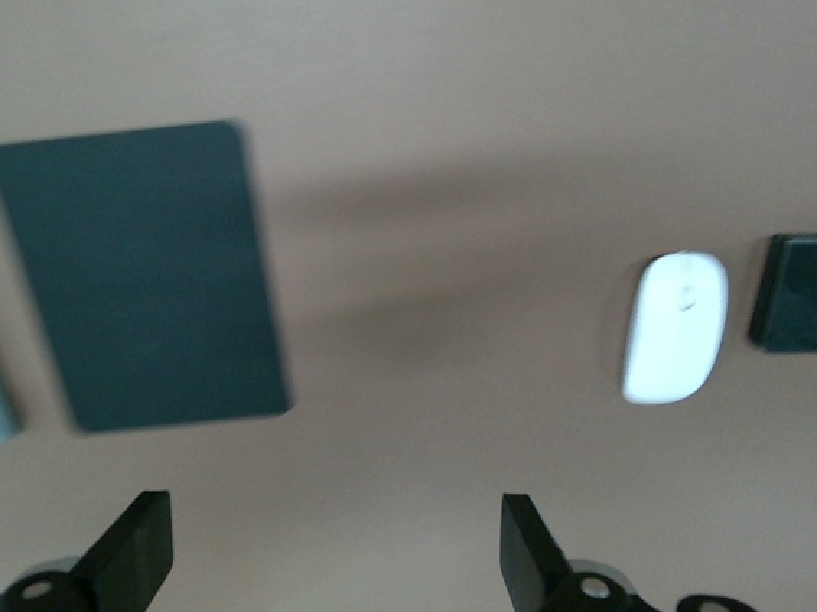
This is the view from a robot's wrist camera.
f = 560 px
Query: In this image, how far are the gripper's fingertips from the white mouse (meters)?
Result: ~0.313 meters.
